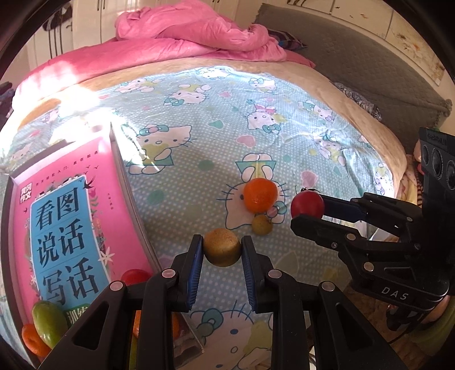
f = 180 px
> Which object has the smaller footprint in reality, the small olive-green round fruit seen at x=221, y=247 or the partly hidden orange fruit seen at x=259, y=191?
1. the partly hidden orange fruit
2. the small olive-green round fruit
2. the small olive-green round fruit
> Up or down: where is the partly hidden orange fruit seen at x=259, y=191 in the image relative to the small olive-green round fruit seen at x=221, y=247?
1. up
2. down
1. up
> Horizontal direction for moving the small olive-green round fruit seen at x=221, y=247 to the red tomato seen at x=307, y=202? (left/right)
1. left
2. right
2. right
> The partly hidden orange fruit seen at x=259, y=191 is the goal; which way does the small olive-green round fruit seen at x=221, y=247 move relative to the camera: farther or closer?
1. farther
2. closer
1. farther
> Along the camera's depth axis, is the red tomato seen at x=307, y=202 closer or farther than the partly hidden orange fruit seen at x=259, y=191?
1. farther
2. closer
2. closer
